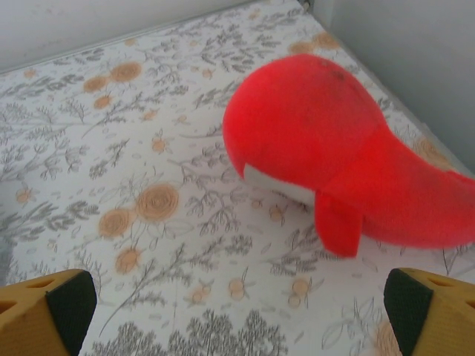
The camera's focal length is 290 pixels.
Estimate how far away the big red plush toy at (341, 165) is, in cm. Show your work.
True size ≈ 17.7 cm
Edges: (244, 81), (436, 247)
Apparent size = sqrt((436 - 244)^2 + (247 - 81)^2) = 254 px
Depth = focal length * true size / apparent size = 290 * 17.7 / 254 = 20.2 cm
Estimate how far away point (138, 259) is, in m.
0.240
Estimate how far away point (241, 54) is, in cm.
37.2
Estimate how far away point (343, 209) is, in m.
0.195
